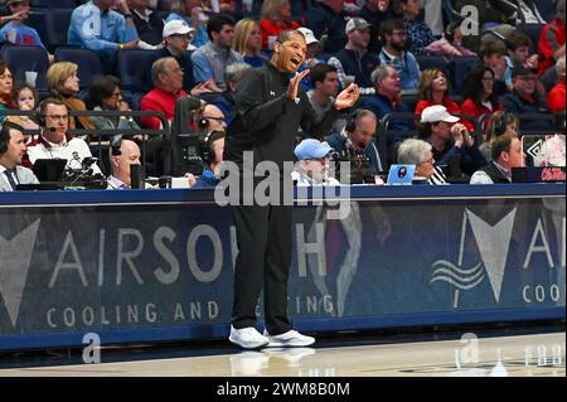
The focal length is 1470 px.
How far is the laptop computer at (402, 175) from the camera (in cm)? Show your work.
Endpoints: (388, 174), (414, 174)
True size ≈ 22.0 cm
Size in pixels = 414 - 388 = 26 px
Depth = focal length * true size / size in pixels = 1470 * 22.0 / 26 = 1243.8 cm
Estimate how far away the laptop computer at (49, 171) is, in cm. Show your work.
Endpoints: (32, 169), (65, 169)
True size ≈ 25.0 cm
Size in pixels = 65 - 32 = 33 px
Depth = focal length * true size / size in pixels = 1470 * 25.0 / 33 = 1113.6 cm
